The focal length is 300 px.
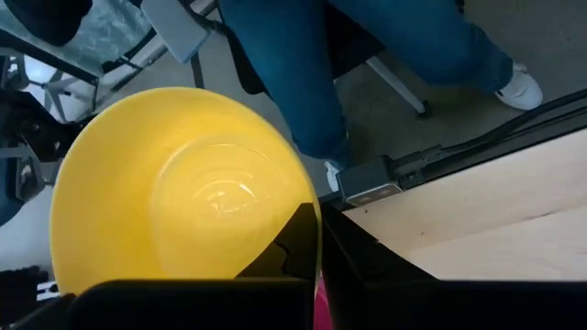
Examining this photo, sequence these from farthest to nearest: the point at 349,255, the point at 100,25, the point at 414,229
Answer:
the point at 100,25 > the point at 414,229 > the point at 349,255

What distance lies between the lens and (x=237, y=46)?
29.40 inches

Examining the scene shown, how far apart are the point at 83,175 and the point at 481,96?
102.9 centimetres

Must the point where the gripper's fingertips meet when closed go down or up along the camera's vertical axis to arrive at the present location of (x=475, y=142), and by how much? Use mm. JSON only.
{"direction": "up", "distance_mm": 41}

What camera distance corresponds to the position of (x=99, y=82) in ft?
7.42

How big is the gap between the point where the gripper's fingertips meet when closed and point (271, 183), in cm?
4.1

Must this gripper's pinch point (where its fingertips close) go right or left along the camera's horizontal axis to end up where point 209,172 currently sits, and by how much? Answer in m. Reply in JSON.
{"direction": "left", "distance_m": 0.054}

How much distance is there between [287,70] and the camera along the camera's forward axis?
0.63 meters

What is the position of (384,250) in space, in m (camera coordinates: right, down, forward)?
(0.021, 0.019, 0.068)

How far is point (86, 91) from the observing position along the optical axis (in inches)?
92.61

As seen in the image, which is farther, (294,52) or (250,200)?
(294,52)

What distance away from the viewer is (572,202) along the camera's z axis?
8.39 inches

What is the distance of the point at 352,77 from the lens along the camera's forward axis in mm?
1140

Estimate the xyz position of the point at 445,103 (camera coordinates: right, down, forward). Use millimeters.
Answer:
(477, -209, 942)

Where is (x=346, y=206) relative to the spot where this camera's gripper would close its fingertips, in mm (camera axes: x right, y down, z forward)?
(41, 20, 195)

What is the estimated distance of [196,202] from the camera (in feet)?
0.51

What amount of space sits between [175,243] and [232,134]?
0.07m

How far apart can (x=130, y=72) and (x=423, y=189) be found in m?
2.42

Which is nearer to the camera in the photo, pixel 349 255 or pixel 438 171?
pixel 349 255

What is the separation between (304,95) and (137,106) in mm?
533

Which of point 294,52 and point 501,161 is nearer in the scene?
point 501,161

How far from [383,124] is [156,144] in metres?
0.99

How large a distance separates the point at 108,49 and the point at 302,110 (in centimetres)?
193.6

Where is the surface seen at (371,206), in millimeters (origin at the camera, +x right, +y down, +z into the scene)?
(74, 37, 290)

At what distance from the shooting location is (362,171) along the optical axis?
0.24 meters

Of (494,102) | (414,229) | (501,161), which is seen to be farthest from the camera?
(494,102)

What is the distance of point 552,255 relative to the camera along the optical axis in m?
0.21
